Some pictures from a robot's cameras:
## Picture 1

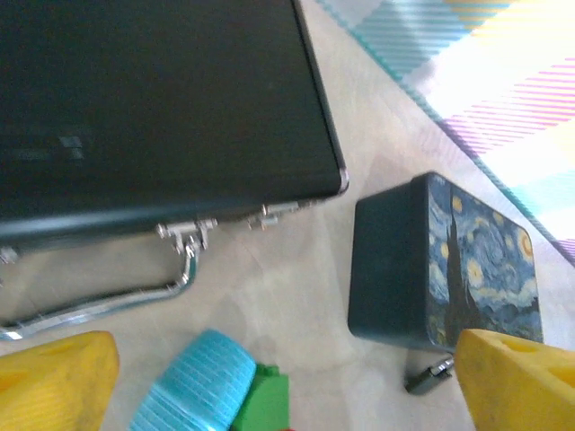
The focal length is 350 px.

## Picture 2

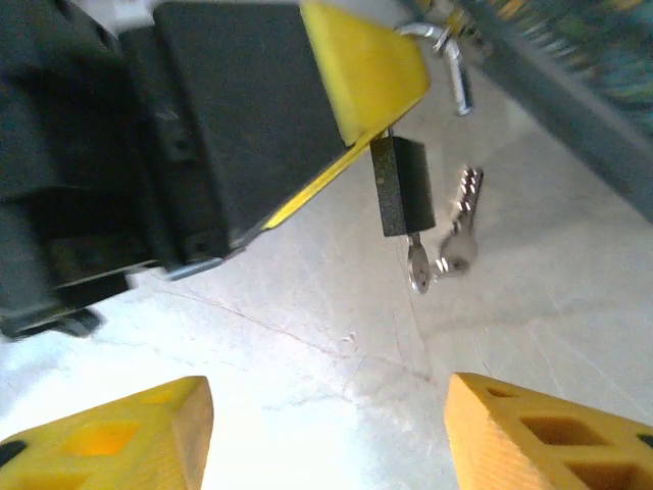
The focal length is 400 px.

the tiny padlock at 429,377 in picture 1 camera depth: 29 cm
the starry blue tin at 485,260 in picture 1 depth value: 28 cm
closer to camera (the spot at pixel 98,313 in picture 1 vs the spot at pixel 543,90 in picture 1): The spot at pixel 98,313 in picture 1
